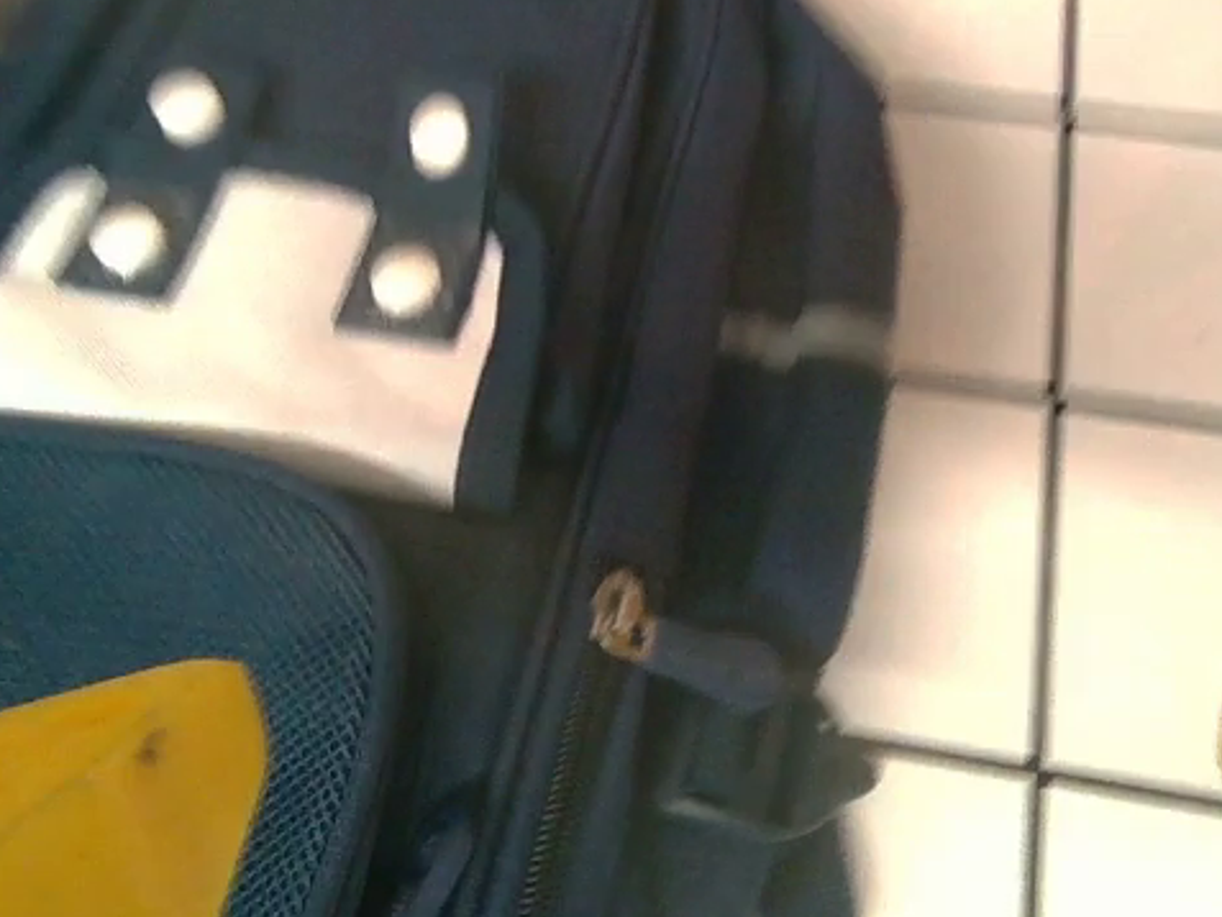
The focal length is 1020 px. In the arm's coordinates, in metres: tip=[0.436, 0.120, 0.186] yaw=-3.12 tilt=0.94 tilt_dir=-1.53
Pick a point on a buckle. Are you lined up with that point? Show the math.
Buckle: pixel (767, 774)
Where the gripper would land if it went straight down: (759, 788)
Error right in the picture ≈ 0.002 m
Error up in the picture ≈ 0.002 m
Picture right, in the arm's axes = (cos(yaw), sin(yaw)) = (cos(-3.12), sin(-3.12)) = (-1.000, -0.022)
Picture up, in the arm's axes = (-sin(yaw), cos(yaw)) = (0.022, -1.000)
Move = error right · picture right + error up · picture up = 0.002 · (-1.000, -0.022) + 0.002 · (0.022, -1.000) = (-0.002, -0.002) m
New position = tip + move = (0.436, 0.120) + (-0.002, -0.002) = (0.434, 0.118) m
Distance to move = √((-0.002)² + (-0.002)²) = 0.003 m
Lined up (within 0.02 m)? 0.003 < 0.02, so yes
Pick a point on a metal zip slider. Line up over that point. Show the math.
Metal zip slider: pixel (728, 667)
Where the gripper would land if it went straight down: (759, 788)
Error right in the picture ≈ -0.005 m
Error up in the picture ≈ 0.020 m
Picture right, in the arm's axes = (cos(yaw), sin(yaw)) = (cos(-3.12), sin(-3.12)) = (-1.000, -0.022)
Picture up, in the arm's axes = (-sin(yaw), cos(yaw)) = (0.022, -1.000)
Move = error right · picture right + error up · picture up = -0.005 · (-1.000, -0.022) + 0.020 · (0.022, -1.000) = (0.005, -0.020) m
New position = tip + move = (0.436, 0.120) + (0.005, -0.020) = (0.441, 0.100) m
Distance to move = √(0.005² + (-0.020)²) = 0.021 m
Lined up to begin with (within 0.02 m)? 0.021 ≥ 0.02, so no
